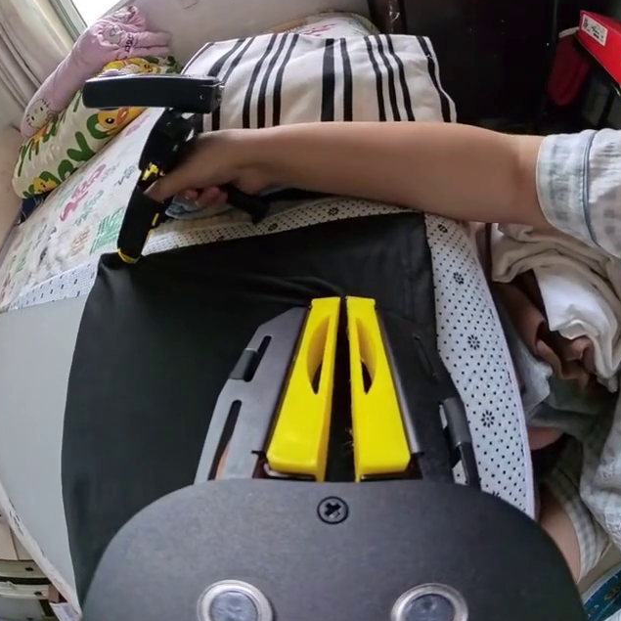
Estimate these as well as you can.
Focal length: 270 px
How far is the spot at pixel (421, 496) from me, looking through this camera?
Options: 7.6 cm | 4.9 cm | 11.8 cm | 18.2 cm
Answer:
4.9 cm
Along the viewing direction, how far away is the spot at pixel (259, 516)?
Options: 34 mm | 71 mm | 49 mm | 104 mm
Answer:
49 mm
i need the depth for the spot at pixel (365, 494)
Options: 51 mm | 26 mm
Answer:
51 mm
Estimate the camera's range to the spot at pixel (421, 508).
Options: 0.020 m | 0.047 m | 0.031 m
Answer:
0.047 m
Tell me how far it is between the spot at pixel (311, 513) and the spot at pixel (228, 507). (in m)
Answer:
0.018 m
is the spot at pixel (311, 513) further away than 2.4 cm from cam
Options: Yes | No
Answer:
Yes
